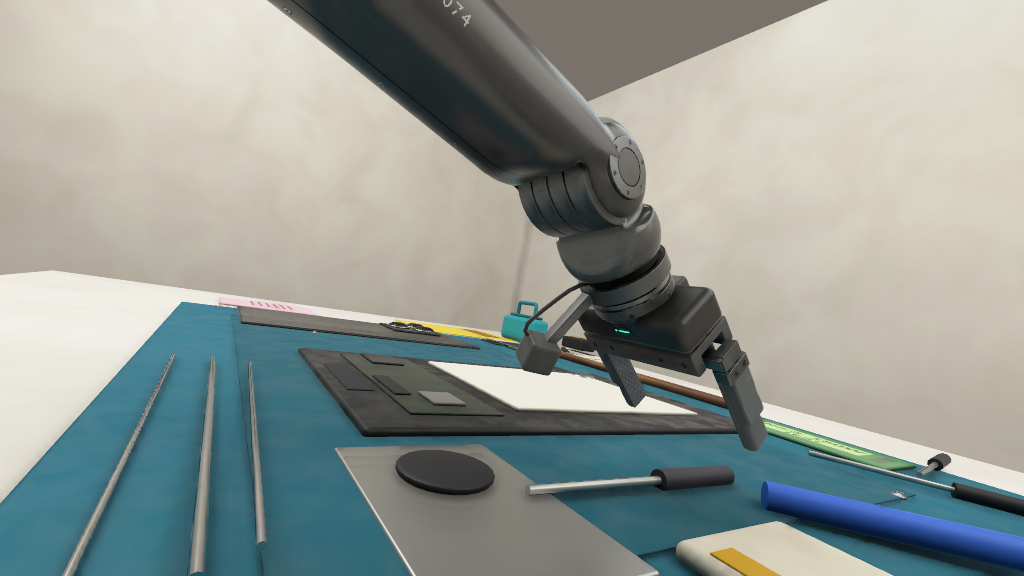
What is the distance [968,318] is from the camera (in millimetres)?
1388

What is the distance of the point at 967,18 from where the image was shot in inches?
59.51

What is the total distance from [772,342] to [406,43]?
2014 mm

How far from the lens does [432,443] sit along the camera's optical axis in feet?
1.297

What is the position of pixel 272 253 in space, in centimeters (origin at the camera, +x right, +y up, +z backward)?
(-136.0, 19.6, -258.7)

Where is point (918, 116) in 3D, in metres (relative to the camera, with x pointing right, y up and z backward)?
(1.408, 0.594, -1.578)

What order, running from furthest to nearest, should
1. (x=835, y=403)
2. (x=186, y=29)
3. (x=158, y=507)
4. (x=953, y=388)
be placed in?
(x=186, y=29) → (x=835, y=403) → (x=953, y=388) → (x=158, y=507)

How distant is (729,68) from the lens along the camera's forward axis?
2.247 metres

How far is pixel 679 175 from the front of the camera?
7.847 ft

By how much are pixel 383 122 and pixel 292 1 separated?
2.918m

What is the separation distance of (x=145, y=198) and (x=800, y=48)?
10.316ft

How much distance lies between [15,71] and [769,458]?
3.118 meters

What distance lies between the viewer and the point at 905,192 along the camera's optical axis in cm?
157.2

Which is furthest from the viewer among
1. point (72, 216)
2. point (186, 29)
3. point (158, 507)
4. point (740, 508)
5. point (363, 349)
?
point (186, 29)

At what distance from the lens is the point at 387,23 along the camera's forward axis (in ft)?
0.667

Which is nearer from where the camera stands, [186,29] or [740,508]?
[740,508]

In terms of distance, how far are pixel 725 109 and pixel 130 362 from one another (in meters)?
2.457

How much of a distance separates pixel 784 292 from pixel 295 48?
281.1 centimetres

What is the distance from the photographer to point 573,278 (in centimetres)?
296.6

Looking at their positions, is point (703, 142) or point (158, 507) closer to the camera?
point (158, 507)

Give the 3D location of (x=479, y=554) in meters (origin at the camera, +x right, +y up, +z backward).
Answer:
(-0.017, -0.136, -0.233)

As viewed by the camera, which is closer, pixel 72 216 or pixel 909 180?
pixel 909 180

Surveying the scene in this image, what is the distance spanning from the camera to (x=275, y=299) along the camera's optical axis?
2.609 metres
